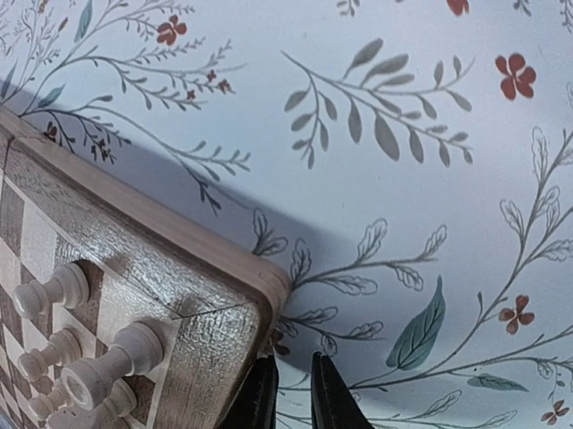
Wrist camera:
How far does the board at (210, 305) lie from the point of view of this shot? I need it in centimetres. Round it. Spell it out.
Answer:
eight centimetres
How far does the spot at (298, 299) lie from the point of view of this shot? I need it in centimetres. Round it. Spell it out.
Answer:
ten centimetres
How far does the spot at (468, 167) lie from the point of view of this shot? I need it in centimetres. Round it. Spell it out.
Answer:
eight centimetres
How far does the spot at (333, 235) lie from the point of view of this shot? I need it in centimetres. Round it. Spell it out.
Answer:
nine centimetres
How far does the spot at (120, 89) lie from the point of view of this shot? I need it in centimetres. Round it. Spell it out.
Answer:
eleven centimetres
